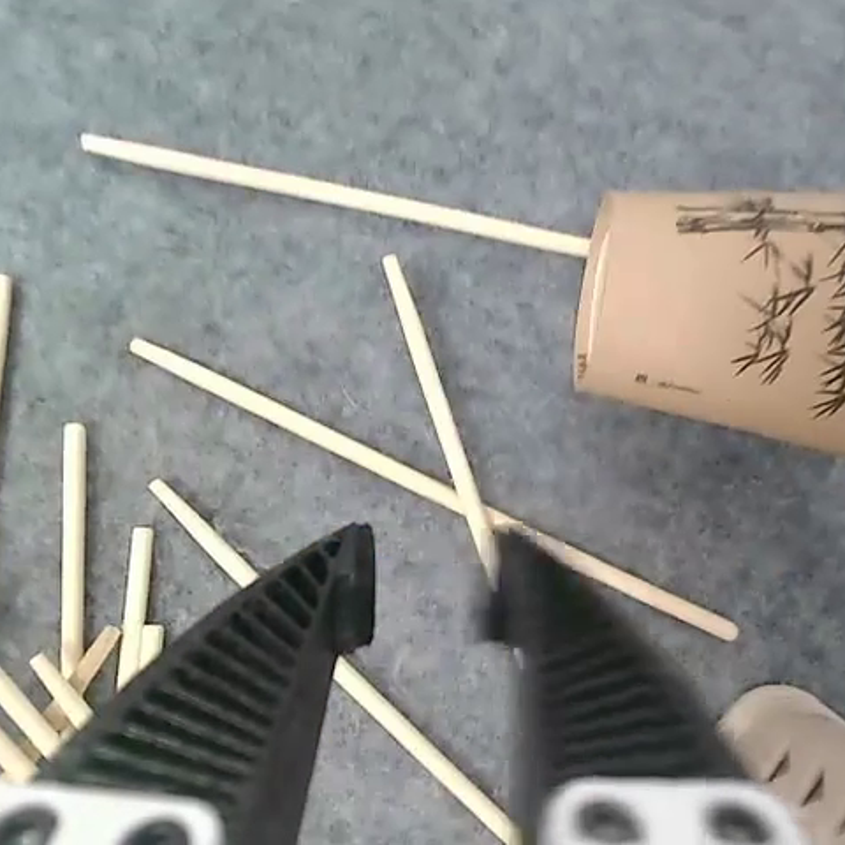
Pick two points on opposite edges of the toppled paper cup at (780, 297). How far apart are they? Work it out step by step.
Physical size ≈ 6.1 cm
Edges: (780, 192), (780, 439)
Size in the image = 439 - 192 = 247 px
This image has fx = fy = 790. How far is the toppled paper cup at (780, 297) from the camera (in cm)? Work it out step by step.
Distance from the camera = focal length × physical size / size in the image = 790 × 6.1 / 247 = 19.5 cm
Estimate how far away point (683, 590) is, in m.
0.238
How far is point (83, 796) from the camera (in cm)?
7.4
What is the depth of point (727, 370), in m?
0.192
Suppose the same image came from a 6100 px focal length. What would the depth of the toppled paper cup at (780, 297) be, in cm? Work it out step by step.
Distance from the camera = focal length × physical size / size in the image = 6100 × 6.1 / 247 = 150.6 cm
